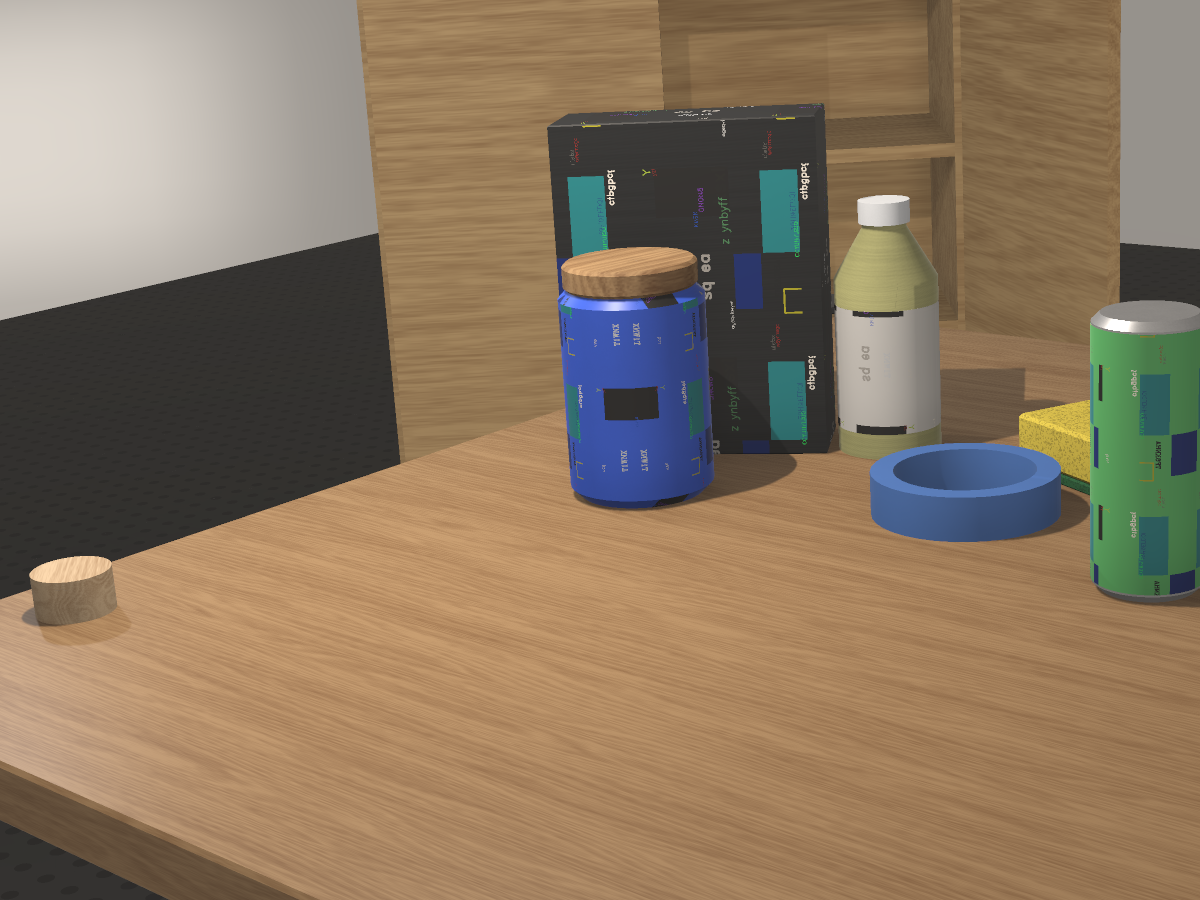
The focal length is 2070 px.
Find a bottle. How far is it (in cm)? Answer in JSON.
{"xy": [886, 336], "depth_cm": 119.6}
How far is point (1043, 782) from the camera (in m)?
0.793
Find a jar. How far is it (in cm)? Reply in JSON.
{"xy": [636, 377], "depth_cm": 113.1}
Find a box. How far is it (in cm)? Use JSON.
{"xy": [739, 238], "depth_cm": 120.9}
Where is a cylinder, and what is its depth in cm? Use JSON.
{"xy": [73, 590], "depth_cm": 103.1}
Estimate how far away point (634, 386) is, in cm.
113.2
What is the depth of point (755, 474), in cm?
120.5
